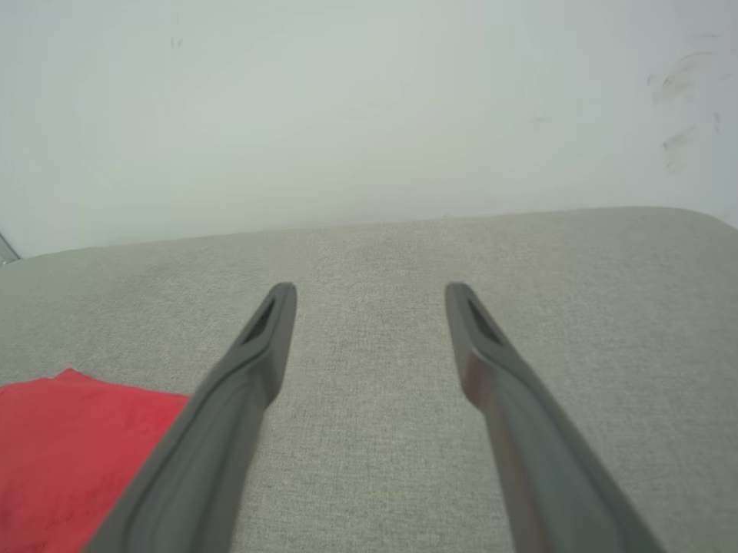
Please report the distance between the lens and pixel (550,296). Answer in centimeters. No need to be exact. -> 34
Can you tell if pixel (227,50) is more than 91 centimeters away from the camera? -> no
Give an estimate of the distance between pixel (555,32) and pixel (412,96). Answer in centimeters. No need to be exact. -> 21
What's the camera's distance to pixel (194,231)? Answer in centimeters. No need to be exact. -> 79
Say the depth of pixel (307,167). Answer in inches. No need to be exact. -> 26
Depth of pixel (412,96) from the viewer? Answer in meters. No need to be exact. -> 0.58
